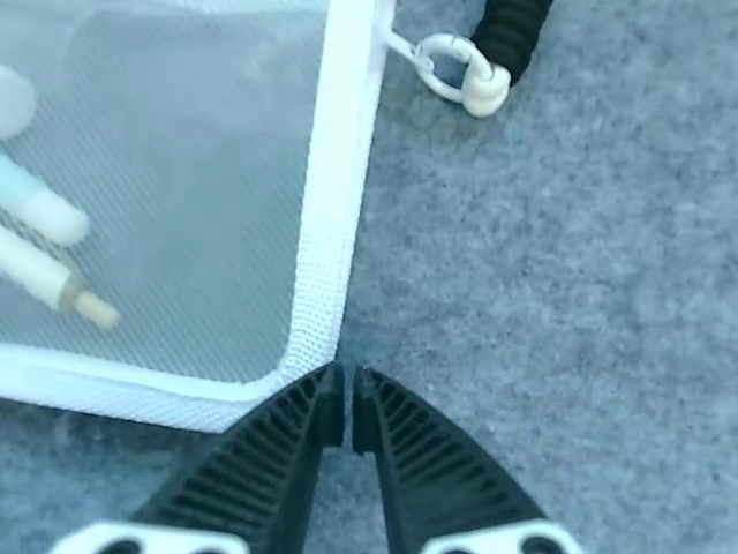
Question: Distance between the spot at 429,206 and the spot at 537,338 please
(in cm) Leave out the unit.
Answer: 4.6

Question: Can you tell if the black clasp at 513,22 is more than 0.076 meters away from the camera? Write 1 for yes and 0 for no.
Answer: 1

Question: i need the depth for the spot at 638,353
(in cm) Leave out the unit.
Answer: 13.5

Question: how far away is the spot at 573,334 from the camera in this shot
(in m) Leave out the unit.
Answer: 0.137

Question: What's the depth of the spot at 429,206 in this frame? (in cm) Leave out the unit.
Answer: 14.5

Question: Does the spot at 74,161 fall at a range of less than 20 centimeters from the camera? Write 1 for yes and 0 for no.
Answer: 1

